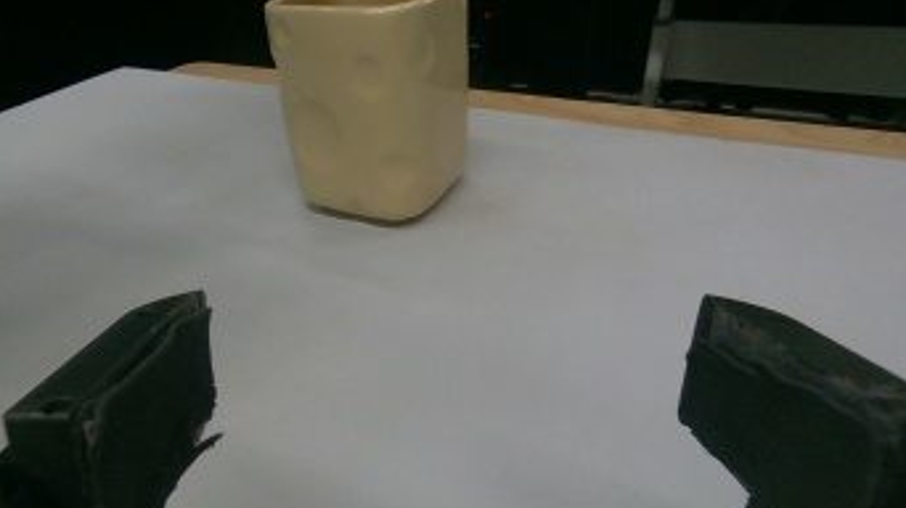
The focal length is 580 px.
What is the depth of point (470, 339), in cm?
23.7
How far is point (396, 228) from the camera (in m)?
0.312
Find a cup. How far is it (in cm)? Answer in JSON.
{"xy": [374, 93], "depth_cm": 26.5}
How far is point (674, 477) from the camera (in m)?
0.178
